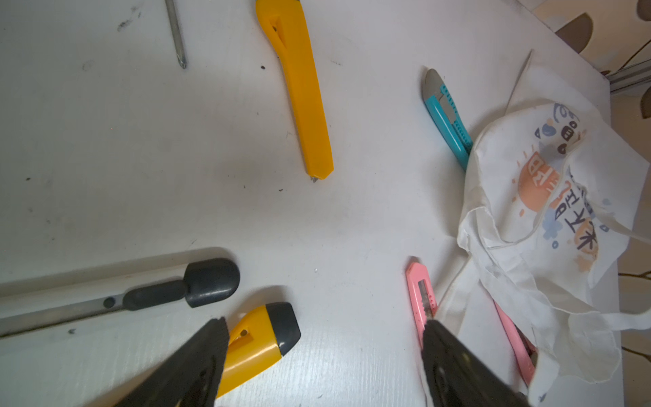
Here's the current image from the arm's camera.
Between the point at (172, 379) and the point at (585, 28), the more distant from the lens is the point at (585, 28).
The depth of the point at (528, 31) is 36.3cm.
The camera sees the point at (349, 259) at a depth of 20.7cm.
